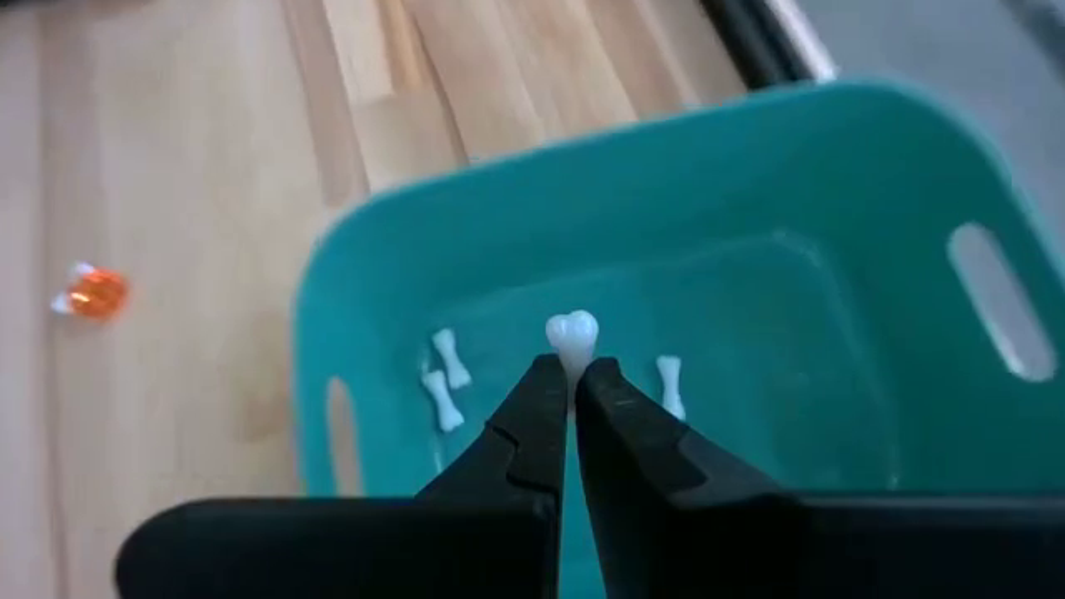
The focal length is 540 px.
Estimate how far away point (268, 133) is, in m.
0.274
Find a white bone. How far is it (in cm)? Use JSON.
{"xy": [460, 380], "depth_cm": 21.9}
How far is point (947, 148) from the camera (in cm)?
15.8
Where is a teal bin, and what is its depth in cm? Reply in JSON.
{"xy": [741, 225], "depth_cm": 21.9}
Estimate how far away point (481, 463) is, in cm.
6.4
